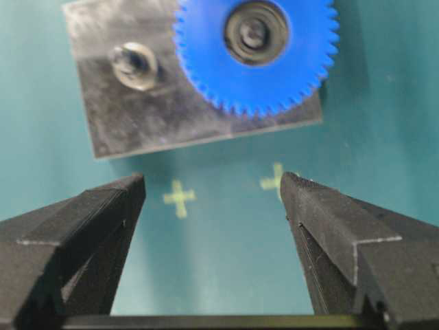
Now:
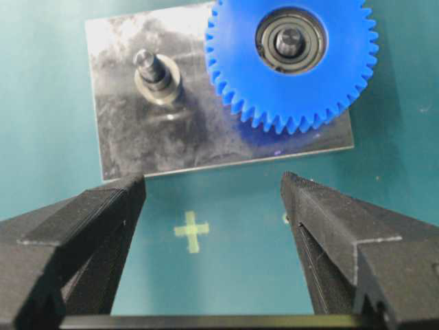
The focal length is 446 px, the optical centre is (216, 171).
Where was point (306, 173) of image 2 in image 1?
[281, 141]
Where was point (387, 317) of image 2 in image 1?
on the gripper
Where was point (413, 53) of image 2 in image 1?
[381, 21]
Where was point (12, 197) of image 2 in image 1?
[13, 174]
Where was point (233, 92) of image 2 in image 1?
[205, 86]
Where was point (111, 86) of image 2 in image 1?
[94, 68]
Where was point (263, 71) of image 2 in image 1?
[231, 65]
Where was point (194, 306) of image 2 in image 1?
[185, 263]
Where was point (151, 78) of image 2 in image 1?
[129, 71]
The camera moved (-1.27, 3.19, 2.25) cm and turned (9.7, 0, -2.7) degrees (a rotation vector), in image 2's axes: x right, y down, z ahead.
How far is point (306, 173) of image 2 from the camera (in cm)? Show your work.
In image 1: (281, 141)
Lens distortion: small
With the camera's turn undone = (281, 141) rotated by (-9.7, 0, 2.7) degrees = (281, 220)
Shift in y = 220 - 173 = 47 px
Pixels from centre = 220 - 171 = 49 px
Depth = (focal length * move down - pixels from centre * move ahead) / shift = (446 * 3.19 - 49 * 2.25) / 47 = (1422.74 - 110.25) / 47 = 1312.49 / 47 = 27.9 cm
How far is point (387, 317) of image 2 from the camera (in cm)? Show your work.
In image 1: it moves with the camera, so can't triangulate
Estimated depth ≈ 8.4 cm
